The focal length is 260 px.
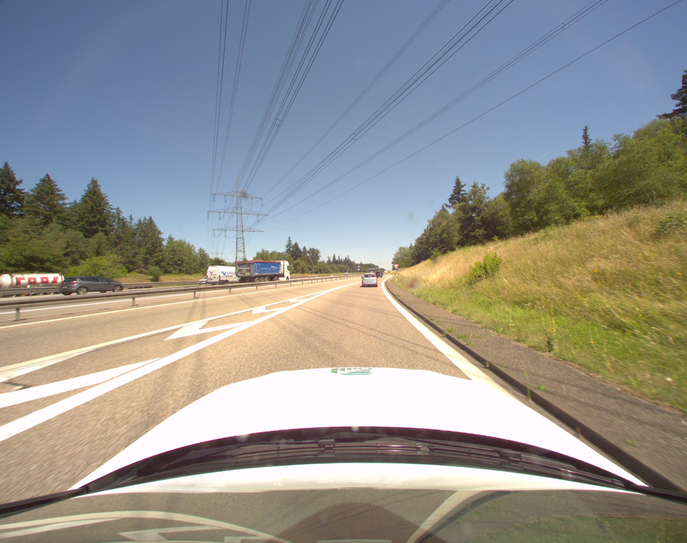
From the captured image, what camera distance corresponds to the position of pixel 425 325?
7325 mm

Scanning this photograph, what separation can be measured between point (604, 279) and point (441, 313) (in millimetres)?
4202

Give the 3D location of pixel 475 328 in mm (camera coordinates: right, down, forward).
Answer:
(3074, 1403, 6198)

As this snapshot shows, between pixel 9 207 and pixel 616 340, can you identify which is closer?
pixel 616 340

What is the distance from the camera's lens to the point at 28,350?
5.25m

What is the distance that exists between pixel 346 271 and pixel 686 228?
204 feet

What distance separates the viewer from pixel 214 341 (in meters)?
5.64

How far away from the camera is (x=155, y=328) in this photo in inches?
283

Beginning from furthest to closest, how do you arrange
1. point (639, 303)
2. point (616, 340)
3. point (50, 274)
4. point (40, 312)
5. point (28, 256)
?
point (28, 256) → point (50, 274) → point (40, 312) → point (639, 303) → point (616, 340)

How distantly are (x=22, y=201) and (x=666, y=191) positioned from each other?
12908cm

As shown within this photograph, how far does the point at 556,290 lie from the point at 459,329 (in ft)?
11.9

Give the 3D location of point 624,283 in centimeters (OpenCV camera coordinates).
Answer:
(657, 32, 612)

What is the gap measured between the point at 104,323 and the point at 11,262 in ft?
221

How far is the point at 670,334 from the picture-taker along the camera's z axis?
4105 millimetres

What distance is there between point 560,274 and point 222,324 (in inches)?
408

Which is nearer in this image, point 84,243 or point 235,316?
point 235,316

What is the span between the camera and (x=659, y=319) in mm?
4527

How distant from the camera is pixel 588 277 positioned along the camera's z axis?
257 inches

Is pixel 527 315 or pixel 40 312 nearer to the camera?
pixel 527 315

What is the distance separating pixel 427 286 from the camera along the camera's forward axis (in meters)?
17.4

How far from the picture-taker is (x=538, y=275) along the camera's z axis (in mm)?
9112

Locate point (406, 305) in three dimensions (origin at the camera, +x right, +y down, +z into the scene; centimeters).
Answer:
(256, 152, 1130)

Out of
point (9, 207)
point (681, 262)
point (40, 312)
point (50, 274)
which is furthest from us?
point (9, 207)
